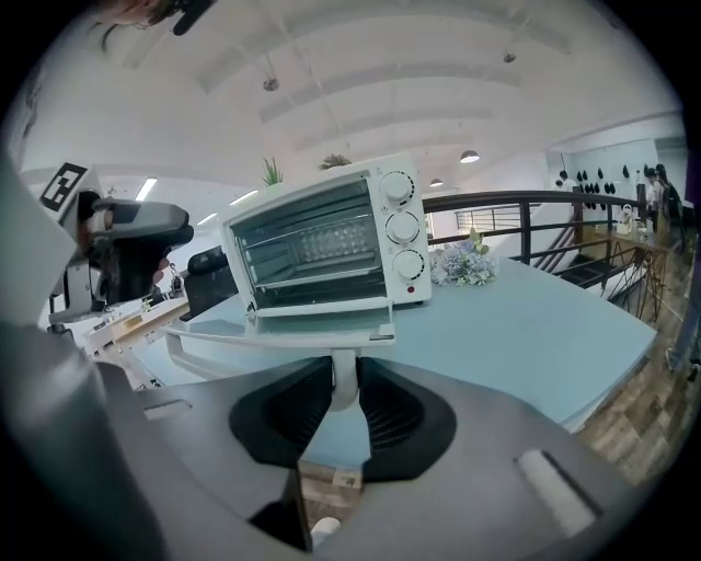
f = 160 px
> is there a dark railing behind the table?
yes, there is
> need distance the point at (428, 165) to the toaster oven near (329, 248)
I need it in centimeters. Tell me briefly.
Around 627 cm, point to point.
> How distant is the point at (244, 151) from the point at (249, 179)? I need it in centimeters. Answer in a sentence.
It comes to 52 cm.
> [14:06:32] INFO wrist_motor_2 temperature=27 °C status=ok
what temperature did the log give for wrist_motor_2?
27 °C
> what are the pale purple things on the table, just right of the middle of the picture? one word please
flowers
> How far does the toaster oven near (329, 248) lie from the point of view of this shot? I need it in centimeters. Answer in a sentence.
It's 55 cm away.
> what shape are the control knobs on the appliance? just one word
round
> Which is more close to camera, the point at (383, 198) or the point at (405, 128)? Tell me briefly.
The point at (383, 198), I think.
